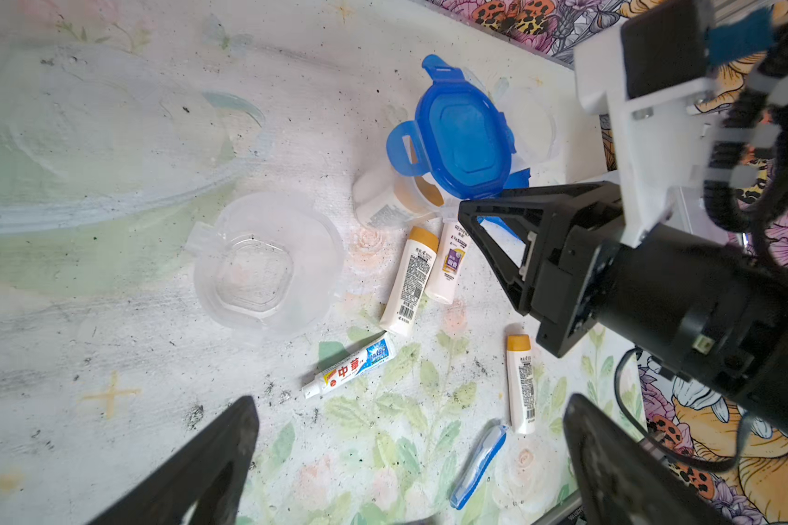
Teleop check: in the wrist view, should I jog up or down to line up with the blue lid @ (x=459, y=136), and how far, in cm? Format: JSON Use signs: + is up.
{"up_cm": 4.9}
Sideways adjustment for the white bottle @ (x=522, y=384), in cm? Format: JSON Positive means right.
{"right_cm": 14.6}
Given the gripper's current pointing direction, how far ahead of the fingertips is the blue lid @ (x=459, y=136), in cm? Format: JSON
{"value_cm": 16.7}
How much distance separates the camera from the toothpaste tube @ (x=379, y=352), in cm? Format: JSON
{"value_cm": 34.1}
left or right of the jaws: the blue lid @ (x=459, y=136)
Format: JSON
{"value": "right"}
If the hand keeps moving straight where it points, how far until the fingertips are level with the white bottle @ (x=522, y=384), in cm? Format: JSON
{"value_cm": 23.1}
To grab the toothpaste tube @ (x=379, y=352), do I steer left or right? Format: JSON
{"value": "left"}
